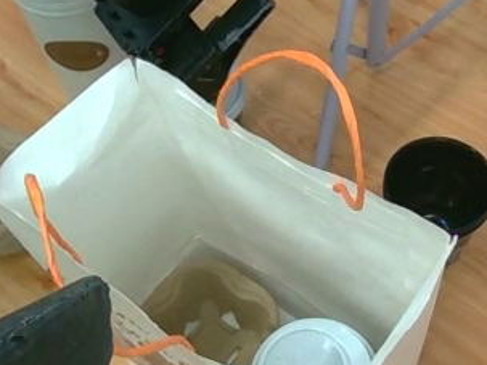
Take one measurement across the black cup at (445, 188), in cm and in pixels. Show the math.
Actual size ≈ 9.1 cm
Opposite edges: (402, 146), (483, 225)
Apparent size = sqrt((483 - 402)^2 + (225 - 146)^2) = 113 px
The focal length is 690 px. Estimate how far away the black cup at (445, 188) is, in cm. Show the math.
Depth = focal length * actual size / apparent size = 690 * 9.1 / 113 = 55.6 cm
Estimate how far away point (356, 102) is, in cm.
71.8
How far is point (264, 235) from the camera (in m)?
0.482
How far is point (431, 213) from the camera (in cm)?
61.8
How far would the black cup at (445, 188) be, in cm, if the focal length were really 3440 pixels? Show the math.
Depth = focal length * actual size / apparent size = 3440 * 9.1 / 113 = 277.0 cm
